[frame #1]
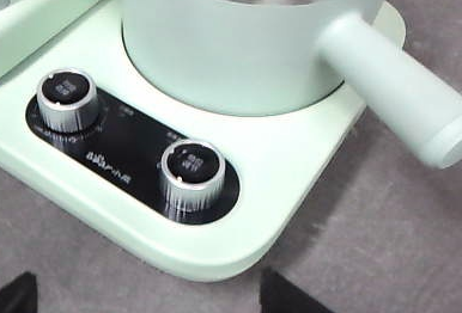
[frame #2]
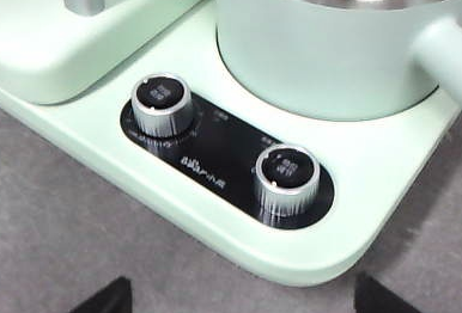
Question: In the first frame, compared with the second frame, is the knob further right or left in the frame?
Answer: left

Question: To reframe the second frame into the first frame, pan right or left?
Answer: right

